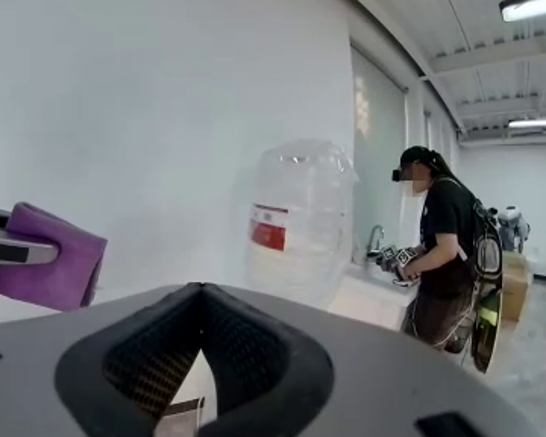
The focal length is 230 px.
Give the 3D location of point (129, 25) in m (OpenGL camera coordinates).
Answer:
(-0.493, 0.703, -0.531)

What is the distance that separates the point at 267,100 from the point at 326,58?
617 mm

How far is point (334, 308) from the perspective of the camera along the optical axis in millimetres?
1310

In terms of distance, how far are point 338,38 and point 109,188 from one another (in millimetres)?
1662

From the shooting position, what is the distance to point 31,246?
16.0 cm

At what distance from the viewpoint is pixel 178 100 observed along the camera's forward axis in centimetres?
71.8

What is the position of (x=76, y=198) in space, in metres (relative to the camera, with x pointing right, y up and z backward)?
(-0.620, 0.039, -0.560)

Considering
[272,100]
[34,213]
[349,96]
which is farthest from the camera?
[349,96]

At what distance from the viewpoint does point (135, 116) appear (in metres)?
0.633

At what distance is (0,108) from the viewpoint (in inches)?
12.97

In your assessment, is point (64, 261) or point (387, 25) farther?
point (387, 25)

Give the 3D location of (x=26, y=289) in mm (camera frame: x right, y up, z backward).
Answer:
(-279, -105, -175)

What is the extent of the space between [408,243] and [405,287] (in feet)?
5.364

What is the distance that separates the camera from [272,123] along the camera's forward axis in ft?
3.332

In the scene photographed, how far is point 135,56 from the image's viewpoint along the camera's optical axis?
580 mm

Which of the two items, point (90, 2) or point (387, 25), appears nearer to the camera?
point (90, 2)

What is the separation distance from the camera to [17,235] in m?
0.153

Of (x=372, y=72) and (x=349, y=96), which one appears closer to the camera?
(x=349, y=96)

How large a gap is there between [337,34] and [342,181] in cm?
137.5

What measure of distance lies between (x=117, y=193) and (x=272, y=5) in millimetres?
1233

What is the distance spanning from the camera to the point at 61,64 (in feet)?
1.389

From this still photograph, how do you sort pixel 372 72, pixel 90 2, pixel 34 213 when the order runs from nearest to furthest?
1. pixel 34 213
2. pixel 90 2
3. pixel 372 72

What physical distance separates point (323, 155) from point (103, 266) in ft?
2.542
